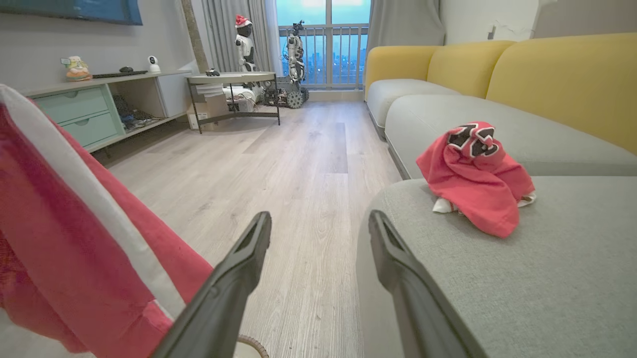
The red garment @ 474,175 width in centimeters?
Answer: 16.4
